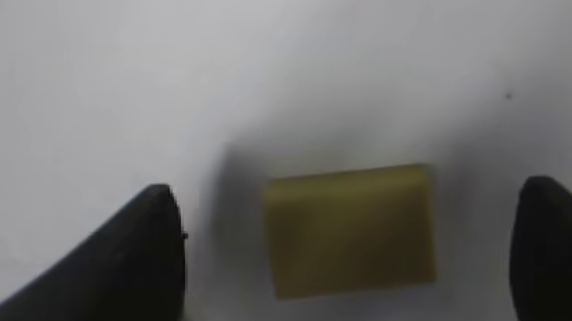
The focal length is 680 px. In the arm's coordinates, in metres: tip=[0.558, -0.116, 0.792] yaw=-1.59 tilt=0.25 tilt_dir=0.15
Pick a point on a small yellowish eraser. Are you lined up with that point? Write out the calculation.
Small yellowish eraser: pixel (348, 229)
Spot straight below the gripper: (351, 229)
Gap right in the image ≈ -0.001 m
Gap up in the image ≈ 0.000 m
Image right, in the arm's axes = (cos(yaw), sin(yaw)) = (cos(-1.59), sin(-1.59)) = (-0.019, -1.000)
Image up, in the arm's axes = (-sin(yaw), cos(yaw)) = (1.000, -0.019)
Move = gap right · image right + gap up · image up = -0.001 · (-0.019, -1.000) + 0.000 · (1.000, -0.019) = (0.000, 0.001) m
New position = tip + move = (0.558, -0.116) + (0.000, 0.001) = (0.558, -0.115) m
Length of the move = √(0.000² + 0.001²) = 0.001 m
Lined up (within 0.02 m)? 0.001 < 0.02, so yes
